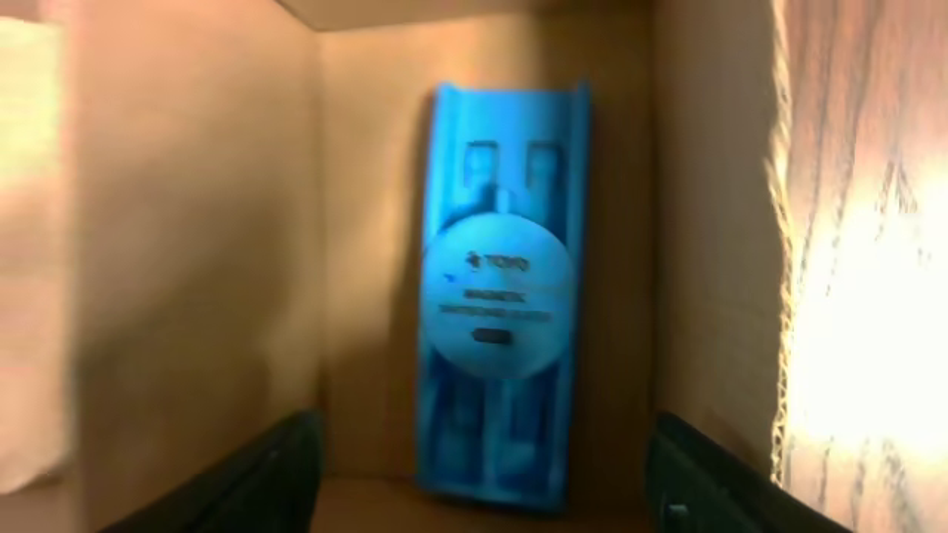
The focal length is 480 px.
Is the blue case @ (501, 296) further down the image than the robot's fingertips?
no
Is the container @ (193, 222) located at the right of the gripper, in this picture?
no
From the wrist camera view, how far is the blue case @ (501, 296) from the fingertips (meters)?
0.065 meters
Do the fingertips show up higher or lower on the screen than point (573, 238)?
lower
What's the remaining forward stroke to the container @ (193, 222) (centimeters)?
5.5 centimeters
